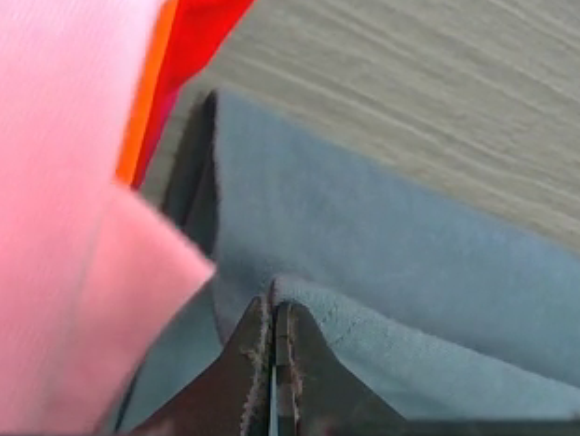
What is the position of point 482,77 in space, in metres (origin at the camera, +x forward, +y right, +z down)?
(0.275, 0.072, -0.053)

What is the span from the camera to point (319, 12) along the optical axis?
247mm

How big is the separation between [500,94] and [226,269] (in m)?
0.134

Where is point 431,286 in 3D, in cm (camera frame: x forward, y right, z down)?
(24.0, 4.7, 2.2)

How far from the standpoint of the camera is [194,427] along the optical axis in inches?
3.35

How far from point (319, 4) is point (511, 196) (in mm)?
98

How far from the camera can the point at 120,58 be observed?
91 mm

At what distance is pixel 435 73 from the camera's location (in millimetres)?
265

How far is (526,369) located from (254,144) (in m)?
0.121

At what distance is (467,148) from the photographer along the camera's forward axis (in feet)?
0.867

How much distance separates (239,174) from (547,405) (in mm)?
133

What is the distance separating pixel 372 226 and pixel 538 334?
0.074 meters

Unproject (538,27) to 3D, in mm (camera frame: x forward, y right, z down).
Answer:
(294, 100, -77)

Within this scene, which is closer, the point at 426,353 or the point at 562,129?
the point at 426,353

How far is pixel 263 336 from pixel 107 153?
49 millimetres

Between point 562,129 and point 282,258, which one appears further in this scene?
point 562,129

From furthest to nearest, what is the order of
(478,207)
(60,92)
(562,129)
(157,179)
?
1. (562,129)
2. (478,207)
3. (157,179)
4. (60,92)

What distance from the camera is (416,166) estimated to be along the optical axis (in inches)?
9.93

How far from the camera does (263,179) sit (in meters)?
0.222

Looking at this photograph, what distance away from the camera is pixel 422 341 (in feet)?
0.761

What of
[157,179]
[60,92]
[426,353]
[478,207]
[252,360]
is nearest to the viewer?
[60,92]

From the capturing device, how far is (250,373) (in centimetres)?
10.6

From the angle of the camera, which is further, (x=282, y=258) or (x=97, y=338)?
(x=282, y=258)
